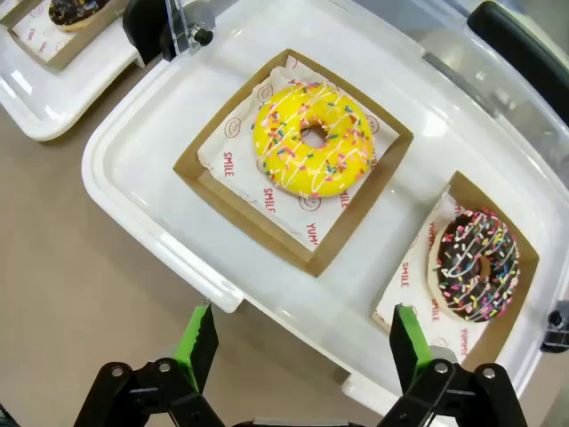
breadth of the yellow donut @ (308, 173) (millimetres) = 91
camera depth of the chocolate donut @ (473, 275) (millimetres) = 221
